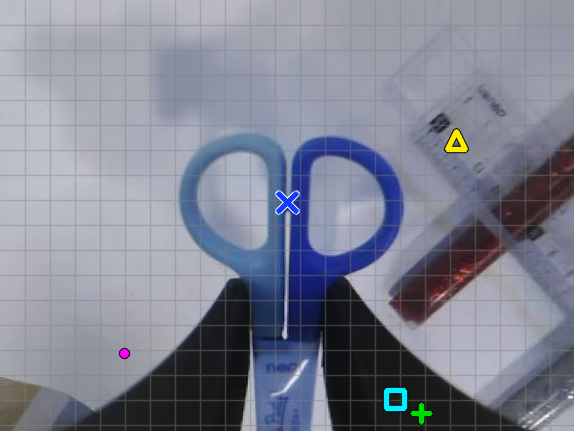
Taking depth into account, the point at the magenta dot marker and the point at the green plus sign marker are 18 centimetres apart.
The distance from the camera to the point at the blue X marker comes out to 11 centimetres.
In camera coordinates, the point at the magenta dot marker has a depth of 21 centimetres.
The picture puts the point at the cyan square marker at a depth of 7 centimetres.
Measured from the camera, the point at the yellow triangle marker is 15 centimetres away.
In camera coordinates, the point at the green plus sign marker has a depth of 6 centimetres.
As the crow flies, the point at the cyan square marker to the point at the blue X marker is 5 centimetres.
